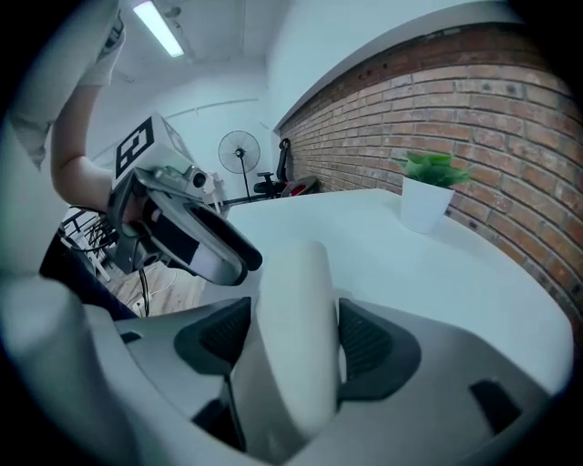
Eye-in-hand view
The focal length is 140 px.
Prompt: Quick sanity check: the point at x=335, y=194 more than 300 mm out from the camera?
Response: yep

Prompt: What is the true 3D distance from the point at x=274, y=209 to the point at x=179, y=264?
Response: Estimated: 288 mm.

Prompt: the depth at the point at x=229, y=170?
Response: That's 2500 mm.

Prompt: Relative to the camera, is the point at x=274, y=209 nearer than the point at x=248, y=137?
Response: yep

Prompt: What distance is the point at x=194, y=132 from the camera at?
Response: 2084 mm from the camera.

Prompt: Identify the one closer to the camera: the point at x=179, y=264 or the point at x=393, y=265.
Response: Should be the point at x=179, y=264.

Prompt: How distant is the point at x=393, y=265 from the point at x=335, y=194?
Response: It comes to 345 mm.

